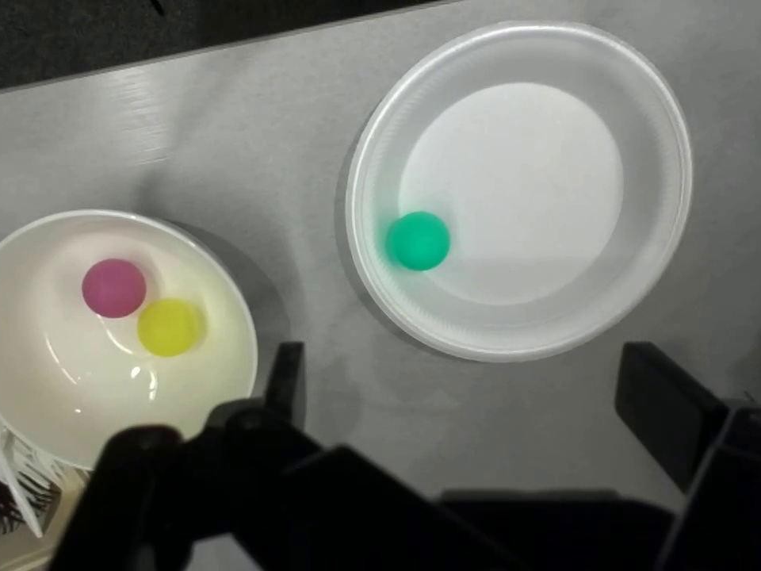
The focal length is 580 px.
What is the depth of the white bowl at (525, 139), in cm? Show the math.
True span ≈ 22.2 cm
Opposite edges: (347, 192), (690, 192)
Span in the image = 690 − 347 = 343 px
Depth = focal length × true span ÷ span in the image = 580 × 22.2 ÷ 343 = 37.5 cm
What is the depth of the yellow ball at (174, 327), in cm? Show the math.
True span ≈ 4.2 cm
Opposite edges: (137, 327), (202, 327)
Span in the image = 202 − 137 = 65 px
Depth = focal length × true span ÷ span in the image = 580 × 4.2 ÷ 65 = 37.5 cm
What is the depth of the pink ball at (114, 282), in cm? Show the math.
True span ≈ 3.8 cm
Opposite edges: (114, 258), (114, 317)
Span in the image = 317 − 258 = 59 px
Depth = focal length × true span ÷ span in the image = 580 × 3.8 ÷ 59 = 37.4 cm
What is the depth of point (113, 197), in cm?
40.0
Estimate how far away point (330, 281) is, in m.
0.425
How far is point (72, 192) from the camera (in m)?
0.397
